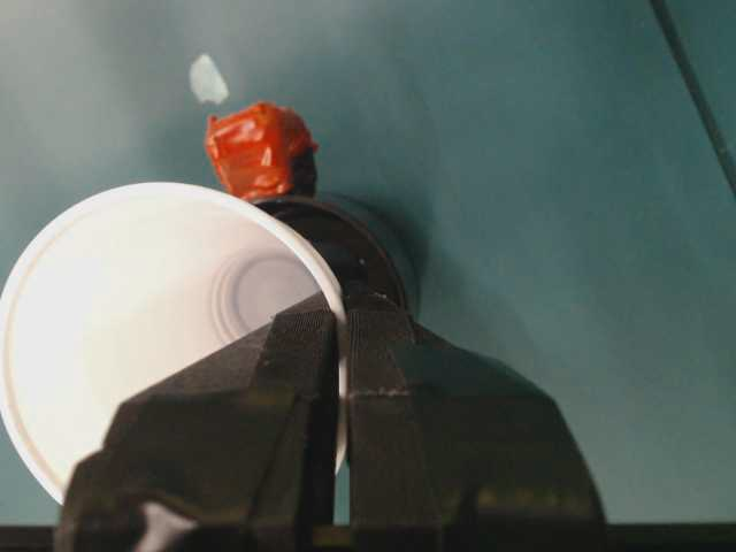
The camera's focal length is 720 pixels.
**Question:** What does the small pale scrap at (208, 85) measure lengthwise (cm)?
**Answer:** Somewhere around 1.8 cm.

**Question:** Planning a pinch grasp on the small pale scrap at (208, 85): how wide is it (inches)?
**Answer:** It's about 0.5 in across.

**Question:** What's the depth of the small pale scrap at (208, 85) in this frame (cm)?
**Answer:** Looks like 26.2 cm.

